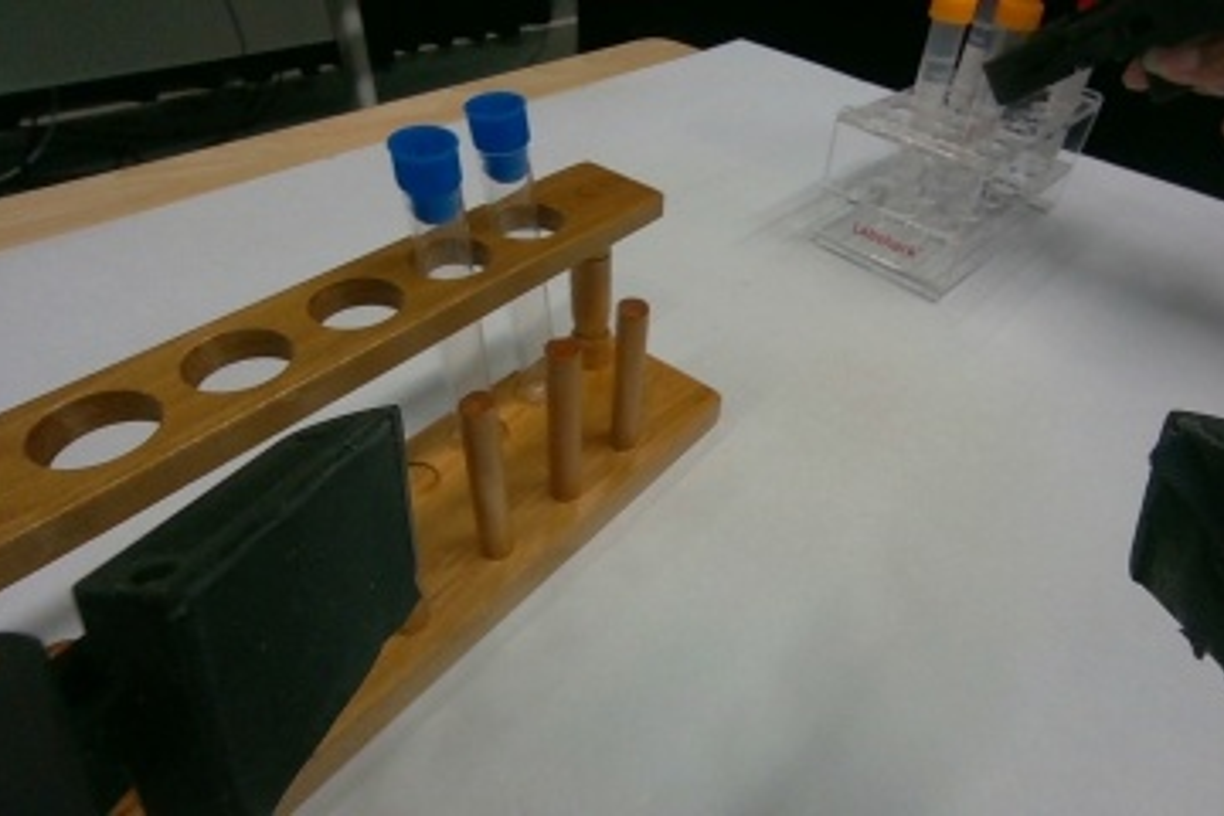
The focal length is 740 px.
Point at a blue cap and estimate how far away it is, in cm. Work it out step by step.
Position in the image: (426, 144)
Endpoints: (421, 129), (433, 223)
Apparent size = √((433 - 421)² + (223 - 129)²) = 95 px
Physical size ≈ 2.2 cm
Distance from the camera = focal length · physical size / apparent size = 740 · 2.2 / 95 = 17.1 cm
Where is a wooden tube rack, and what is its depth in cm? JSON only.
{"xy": [49, 504], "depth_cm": 13.1}
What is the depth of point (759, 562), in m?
0.242
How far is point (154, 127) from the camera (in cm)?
169.8
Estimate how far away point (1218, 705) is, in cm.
21.8
